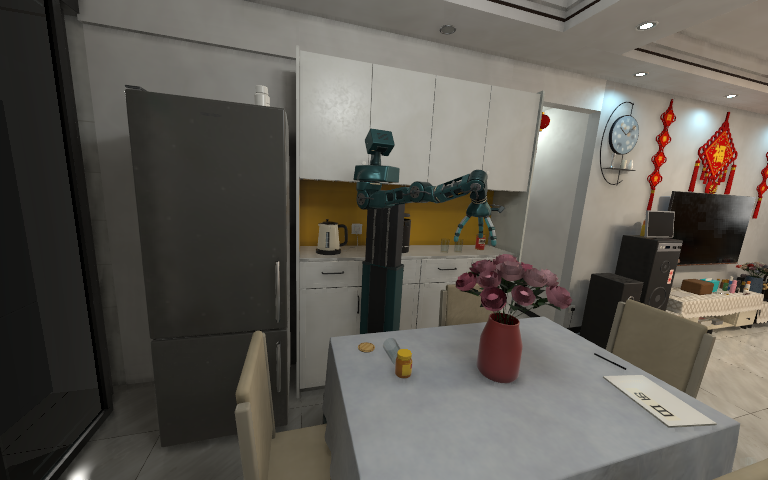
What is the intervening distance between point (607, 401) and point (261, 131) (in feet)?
6.139

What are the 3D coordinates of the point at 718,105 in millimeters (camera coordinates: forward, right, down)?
(3225, 3756, -1510)

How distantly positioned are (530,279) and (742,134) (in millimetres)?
4687

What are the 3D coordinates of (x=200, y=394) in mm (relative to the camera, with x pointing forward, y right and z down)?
(1571, -1004, 845)

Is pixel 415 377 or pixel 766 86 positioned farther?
pixel 766 86

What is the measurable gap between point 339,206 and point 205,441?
5.572 ft

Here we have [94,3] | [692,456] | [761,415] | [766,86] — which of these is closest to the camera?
[692,456]

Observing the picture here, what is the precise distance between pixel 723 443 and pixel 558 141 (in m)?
2.993

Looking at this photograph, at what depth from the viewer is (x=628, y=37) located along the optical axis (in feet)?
6.555

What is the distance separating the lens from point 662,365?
57.06 inches

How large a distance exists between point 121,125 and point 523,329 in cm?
272.4

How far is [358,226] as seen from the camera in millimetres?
2331

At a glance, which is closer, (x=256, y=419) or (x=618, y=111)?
(x=256, y=419)

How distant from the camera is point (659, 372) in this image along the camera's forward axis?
4.787 feet

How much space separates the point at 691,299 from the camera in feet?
10.423

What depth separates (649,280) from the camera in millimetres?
2882

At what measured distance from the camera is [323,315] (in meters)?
1.978

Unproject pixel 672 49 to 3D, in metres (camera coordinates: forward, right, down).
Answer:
(2.361, 2.372, -1.566)

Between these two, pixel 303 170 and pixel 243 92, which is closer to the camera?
pixel 303 170

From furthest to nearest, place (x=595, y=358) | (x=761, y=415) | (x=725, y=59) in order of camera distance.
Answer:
1. (x=725, y=59)
2. (x=761, y=415)
3. (x=595, y=358)

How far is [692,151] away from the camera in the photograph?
324.6 centimetres

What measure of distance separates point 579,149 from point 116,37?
3.858 m

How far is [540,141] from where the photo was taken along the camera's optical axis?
3.470 meters
